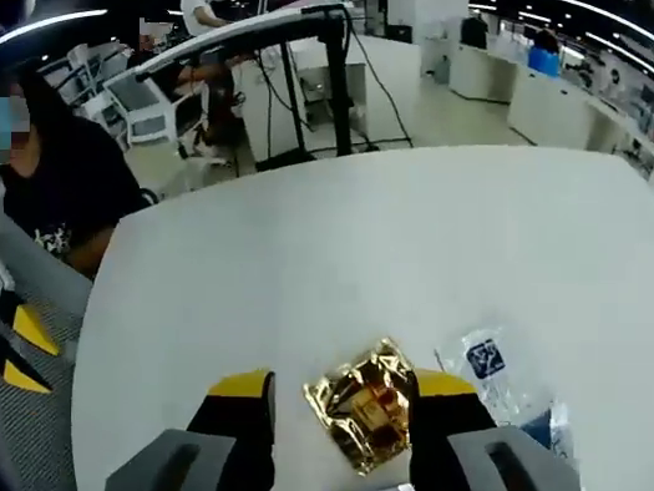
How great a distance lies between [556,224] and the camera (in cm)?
21.0

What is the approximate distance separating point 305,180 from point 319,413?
219mm

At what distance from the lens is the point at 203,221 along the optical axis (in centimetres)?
24.7

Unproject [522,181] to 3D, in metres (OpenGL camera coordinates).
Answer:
(0.242, 0.085, -0.257)

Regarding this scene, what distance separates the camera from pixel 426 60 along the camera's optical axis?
301.2 centimetres

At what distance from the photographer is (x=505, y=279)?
0.177 m

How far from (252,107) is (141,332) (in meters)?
1.570

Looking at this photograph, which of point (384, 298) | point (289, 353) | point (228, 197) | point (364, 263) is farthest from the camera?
point (228, 197)

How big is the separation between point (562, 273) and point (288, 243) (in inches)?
10.11

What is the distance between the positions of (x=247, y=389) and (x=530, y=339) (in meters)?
0.188

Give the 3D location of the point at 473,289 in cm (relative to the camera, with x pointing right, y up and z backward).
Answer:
(11.1, -3.3, -17.5)

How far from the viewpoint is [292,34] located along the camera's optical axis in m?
0.321

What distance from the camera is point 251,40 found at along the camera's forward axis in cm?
26.4

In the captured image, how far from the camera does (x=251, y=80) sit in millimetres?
1280

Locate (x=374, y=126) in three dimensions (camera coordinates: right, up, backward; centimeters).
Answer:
(30.7, 80.1, -162.4)

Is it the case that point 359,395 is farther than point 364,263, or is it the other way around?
point 364,263

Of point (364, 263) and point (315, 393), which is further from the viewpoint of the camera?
point (364, 263)

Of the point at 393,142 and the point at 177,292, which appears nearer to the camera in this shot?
the point at 177,292

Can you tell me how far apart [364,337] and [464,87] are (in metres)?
3.488

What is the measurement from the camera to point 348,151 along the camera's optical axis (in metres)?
0.580

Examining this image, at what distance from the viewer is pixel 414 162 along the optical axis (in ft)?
0.931

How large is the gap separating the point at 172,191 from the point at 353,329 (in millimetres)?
1888

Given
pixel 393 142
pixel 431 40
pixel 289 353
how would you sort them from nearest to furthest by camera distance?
pixel 289 353
pixel 393 142
pixel 431 40
